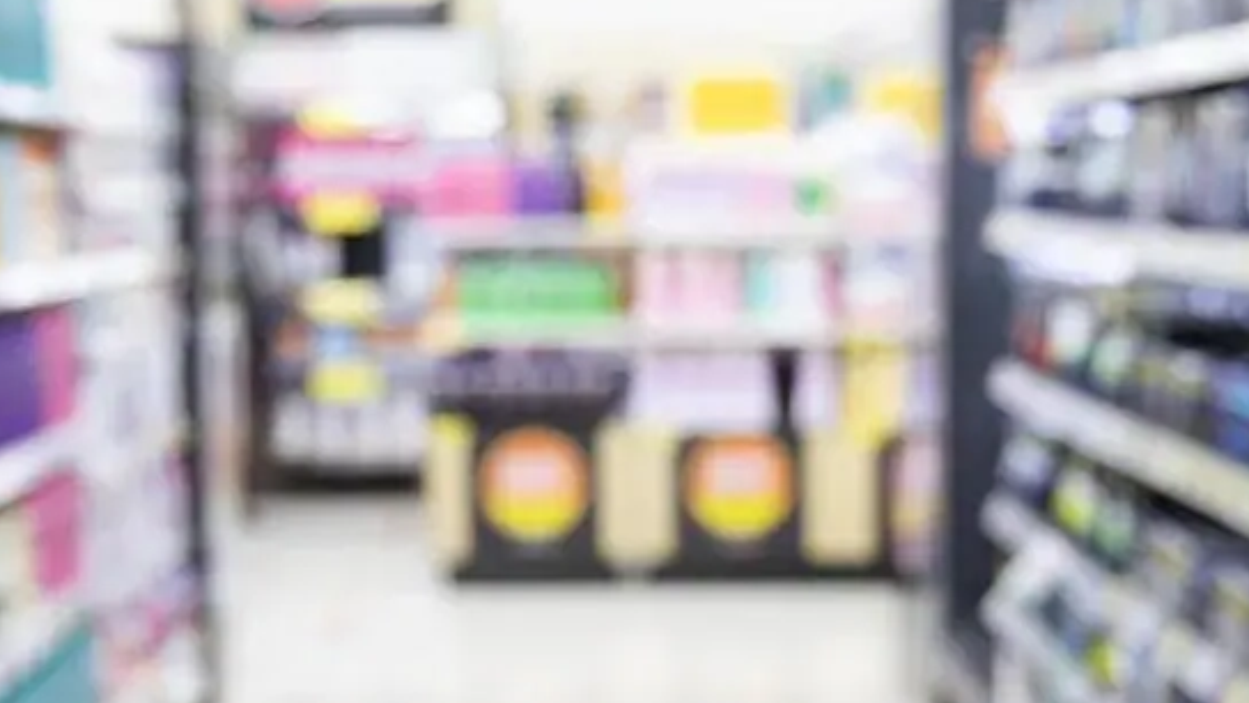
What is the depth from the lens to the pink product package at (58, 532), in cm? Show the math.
Edge pixels: (50, 476), (64, 593)
Physical size parallel to the image plane ≈ 29.7 cm
Apparent size = √((64 - 50)² + (593 - 476)²) = 118 px
Focal length ≈ 2410 px
Depth = focal length × physical size / apparent size = 2410 × 29.7 / 118 = 606.6 cm
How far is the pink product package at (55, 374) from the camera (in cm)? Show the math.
Edge pixels: (53, 308), (61, 421)
Physical size parallel to the image plane ≈ 29.0 cm
Apparent size = √((61 - 53)² + (421 - 308)²) = 113 px
Depth = focal length × physical size / apparent size = 2410 × 29.0 / 113 = 618.5 cm
